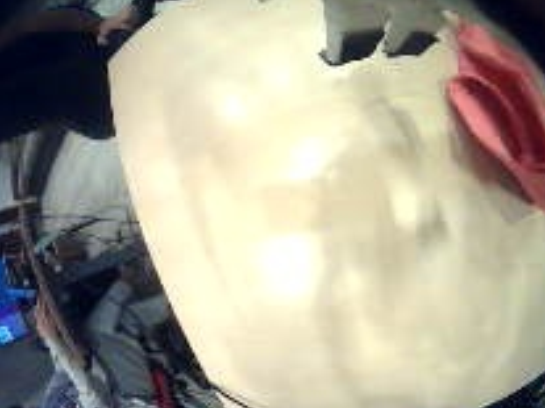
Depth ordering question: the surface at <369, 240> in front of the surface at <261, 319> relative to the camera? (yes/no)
Yes
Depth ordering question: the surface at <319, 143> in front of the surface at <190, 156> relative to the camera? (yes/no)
Yes
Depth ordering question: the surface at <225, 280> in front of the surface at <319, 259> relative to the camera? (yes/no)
No
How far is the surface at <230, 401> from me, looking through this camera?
217 mm
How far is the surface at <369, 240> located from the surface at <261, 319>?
147 mm
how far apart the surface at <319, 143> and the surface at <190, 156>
140 mm
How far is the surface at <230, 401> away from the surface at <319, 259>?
306 mm
